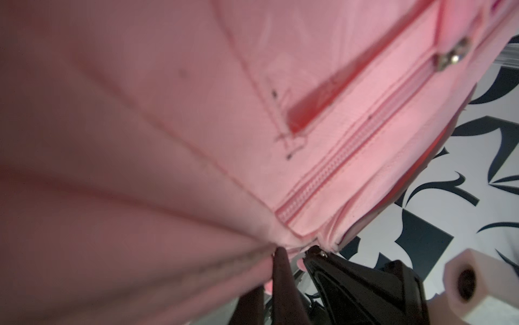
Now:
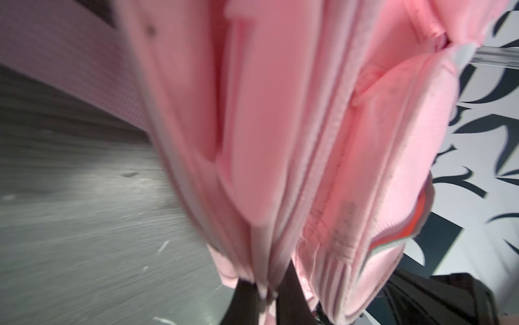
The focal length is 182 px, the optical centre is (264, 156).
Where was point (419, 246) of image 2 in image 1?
[406, 252]
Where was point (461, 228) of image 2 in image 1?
[452, 237]
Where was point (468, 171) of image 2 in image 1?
[460, 176]
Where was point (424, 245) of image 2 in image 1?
[412, 252]
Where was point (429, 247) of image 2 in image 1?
[418, 254]
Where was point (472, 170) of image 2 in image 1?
[464, 176]
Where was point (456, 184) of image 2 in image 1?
[447, 190]
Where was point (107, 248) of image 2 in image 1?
out of view
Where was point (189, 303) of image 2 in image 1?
out of view
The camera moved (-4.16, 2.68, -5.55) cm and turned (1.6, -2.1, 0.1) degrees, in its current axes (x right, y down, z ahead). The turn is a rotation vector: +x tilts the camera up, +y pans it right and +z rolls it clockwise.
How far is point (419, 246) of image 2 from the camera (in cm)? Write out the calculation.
Same point in image 1: (406, 252)
Lens distortion: small, but non-square pixels can throw off triangulation
Depth by eye ≈ 61.8 cm
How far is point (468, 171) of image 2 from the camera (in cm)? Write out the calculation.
Same point in image 1: (460, 176)
Lens distortion: small
Without the rotation = (460, 176) rotated by (-1.6, 2.1, -0.1) degrees = (476, 182)
Parallax in y = 182 - 171 = 11 px
Pixels from centre = 182 - 156 = 26 px
Depth = (focal length * move down - pixels from centre * move ahead) / parallax = (182 * 2.68 - 26 * (-5.55)) / 11 = (487.76 - (-144.3)) / 11 = 632.06 / 11 = 57.5 cm
